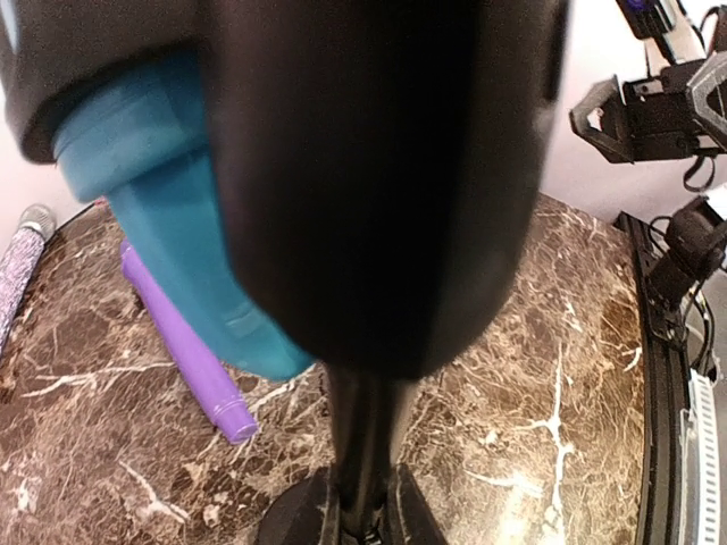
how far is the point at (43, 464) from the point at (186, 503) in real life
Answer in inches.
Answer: I get 5.1 in.
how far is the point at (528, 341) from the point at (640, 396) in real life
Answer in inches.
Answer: I get 5.9 in.
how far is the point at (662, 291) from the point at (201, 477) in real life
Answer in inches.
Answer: I get 22.6 in.
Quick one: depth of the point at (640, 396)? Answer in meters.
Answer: 0.326 m from the camera.
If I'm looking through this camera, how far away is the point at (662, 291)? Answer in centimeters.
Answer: Looks like 41.7 cm.
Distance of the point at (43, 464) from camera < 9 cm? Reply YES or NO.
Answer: NO
